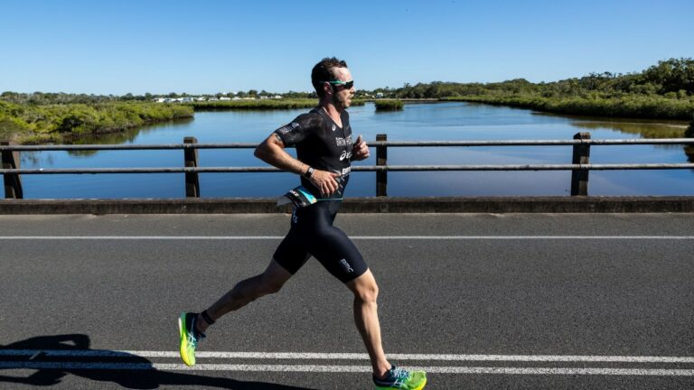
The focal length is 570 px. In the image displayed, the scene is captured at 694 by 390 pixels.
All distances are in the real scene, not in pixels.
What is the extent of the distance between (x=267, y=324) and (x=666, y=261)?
430cm

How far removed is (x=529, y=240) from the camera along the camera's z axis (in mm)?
6973

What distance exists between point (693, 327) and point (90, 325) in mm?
4551

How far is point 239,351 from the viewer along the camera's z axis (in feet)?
12.8

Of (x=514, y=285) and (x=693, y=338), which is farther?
(x=514, y=285)

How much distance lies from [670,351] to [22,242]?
7251 millimetres

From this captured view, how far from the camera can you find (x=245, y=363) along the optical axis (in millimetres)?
3711

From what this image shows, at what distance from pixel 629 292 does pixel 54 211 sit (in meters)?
8.43

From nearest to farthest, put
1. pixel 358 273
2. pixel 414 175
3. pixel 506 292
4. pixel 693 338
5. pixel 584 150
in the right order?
1. pixel 358 273
2. pixel 693 338
3. pixel 506 292
4. pixel 584 150
5. pixel 414 175

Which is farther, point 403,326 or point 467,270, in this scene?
point 467,270

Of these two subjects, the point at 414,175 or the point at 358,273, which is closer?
the point at 358,273

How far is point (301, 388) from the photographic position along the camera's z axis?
3.38 m

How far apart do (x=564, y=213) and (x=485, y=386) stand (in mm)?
6008

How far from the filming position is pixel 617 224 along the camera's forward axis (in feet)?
25.9

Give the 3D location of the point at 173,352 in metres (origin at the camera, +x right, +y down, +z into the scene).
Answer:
(-1.20, 1.09, 3.91)

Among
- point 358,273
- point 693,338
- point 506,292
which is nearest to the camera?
point 358,273

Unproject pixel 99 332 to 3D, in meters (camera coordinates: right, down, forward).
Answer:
(-1.86, 1.03, 4.25)

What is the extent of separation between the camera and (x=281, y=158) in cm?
321

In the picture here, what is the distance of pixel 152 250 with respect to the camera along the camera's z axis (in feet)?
22.0

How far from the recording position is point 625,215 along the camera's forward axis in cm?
849

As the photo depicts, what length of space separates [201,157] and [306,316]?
1374 inches

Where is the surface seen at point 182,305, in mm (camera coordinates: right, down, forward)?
(-1390, 938, 4793)

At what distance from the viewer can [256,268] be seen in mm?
5902
